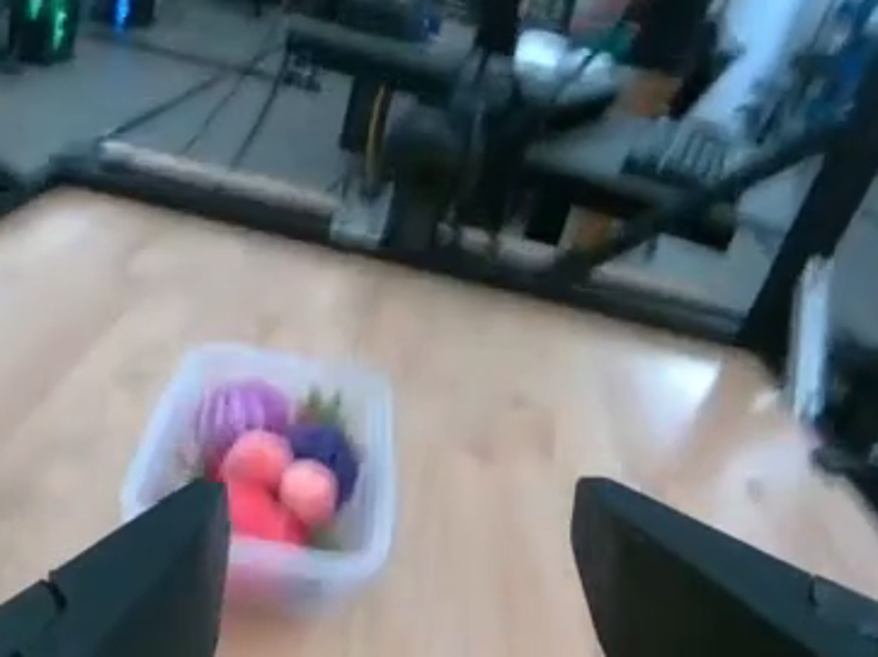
> how far left or right do the fingers have to go to be in line with the magenta striped ball
No need to be exact.
To line the gripper up with the magenta striped ball, it needs to move 0.06 meters left.
